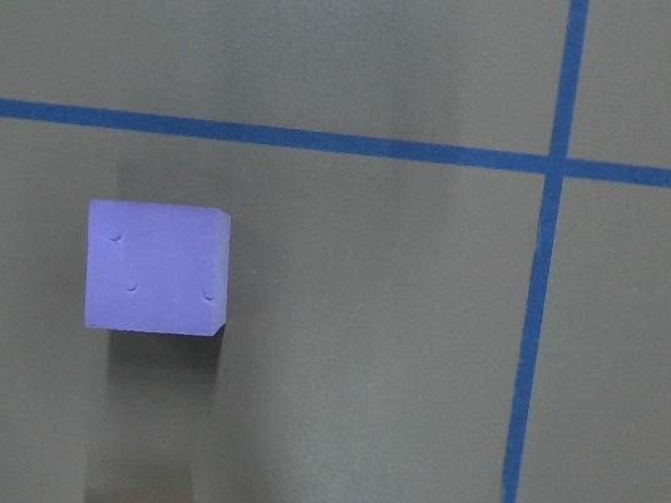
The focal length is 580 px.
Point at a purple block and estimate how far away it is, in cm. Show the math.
Position in the image: (157, 275)
Edge pixels: (153, 331), (161, 204)
Size in the image = sqrt((161 - 153)^2 + (331 - 204)^2) = 127 px
Real size: about 5.9 cm
Depth = focal length * real size / size in the image = 580 * 5.9 / 127 = 26.9 cm
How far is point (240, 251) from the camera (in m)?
0.330
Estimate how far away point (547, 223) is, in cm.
32.3
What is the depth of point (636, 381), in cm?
32.9
